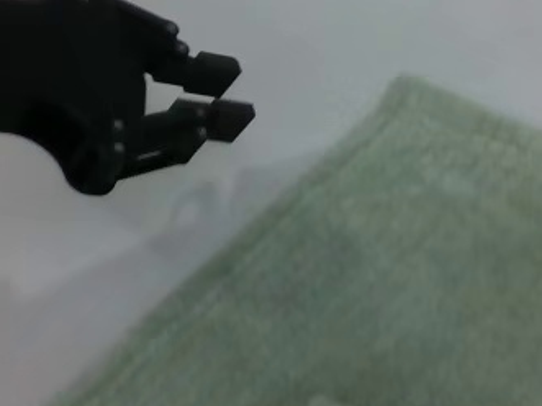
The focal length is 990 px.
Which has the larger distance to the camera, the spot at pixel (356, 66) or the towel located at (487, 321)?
The spot at pixel (356, 66).

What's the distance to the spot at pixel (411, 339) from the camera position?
0.399m.

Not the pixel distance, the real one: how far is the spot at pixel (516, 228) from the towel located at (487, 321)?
0.049m.

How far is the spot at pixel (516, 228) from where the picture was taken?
0.424m.

